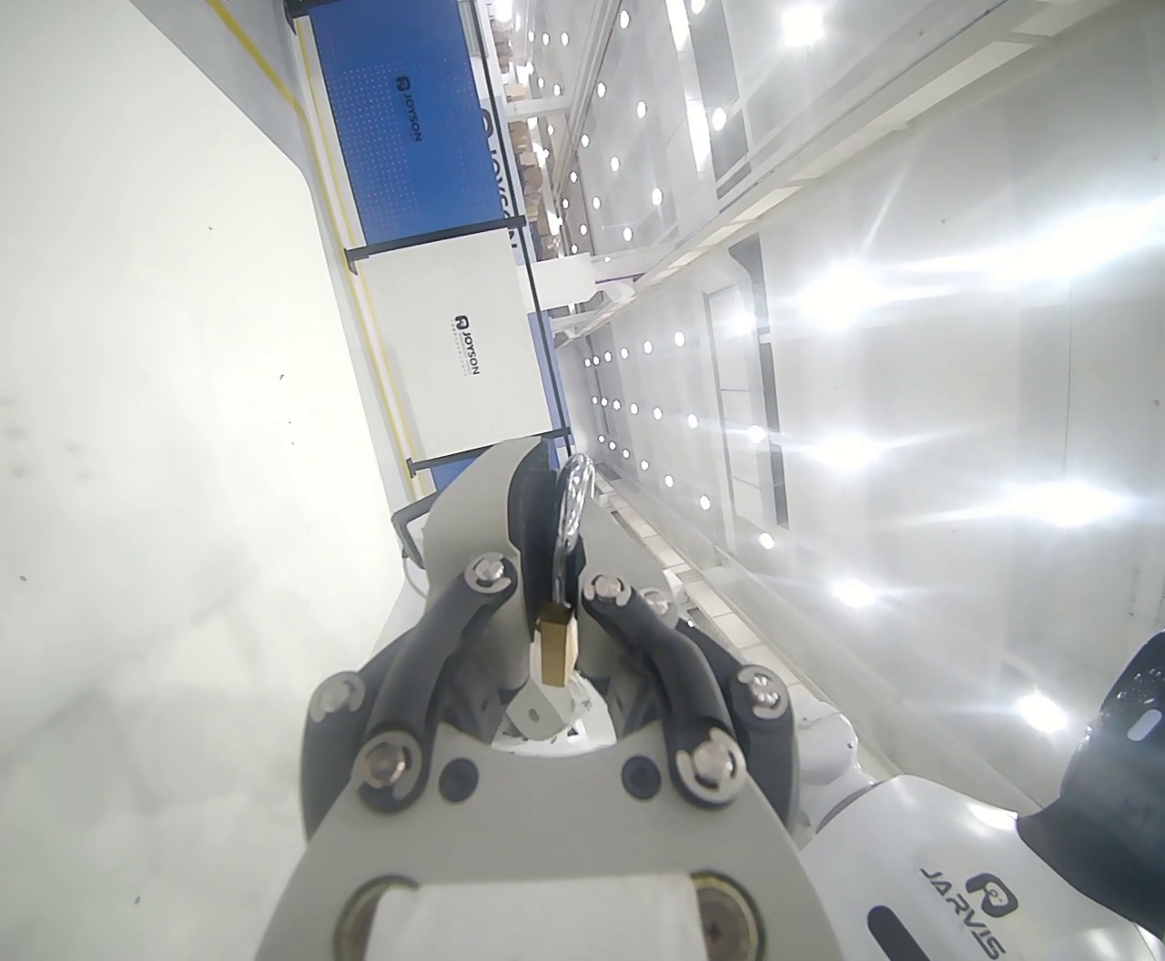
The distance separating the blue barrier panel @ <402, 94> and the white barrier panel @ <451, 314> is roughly 126 centimeters.
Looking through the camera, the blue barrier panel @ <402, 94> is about 239 centimeters away.
